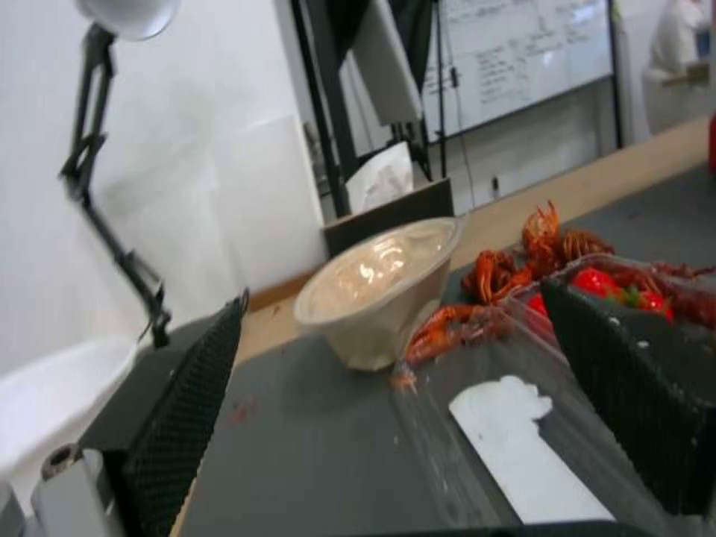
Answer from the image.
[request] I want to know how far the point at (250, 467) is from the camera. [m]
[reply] About 0.295 m
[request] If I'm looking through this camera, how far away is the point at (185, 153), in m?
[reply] About 0.640 m
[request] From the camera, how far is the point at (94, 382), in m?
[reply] About 0.346 m
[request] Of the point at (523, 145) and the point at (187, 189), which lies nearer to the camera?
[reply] The point at (187, 189)
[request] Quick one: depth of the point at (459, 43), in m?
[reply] About 2.474 m
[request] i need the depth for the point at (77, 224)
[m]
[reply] About 0.625 m
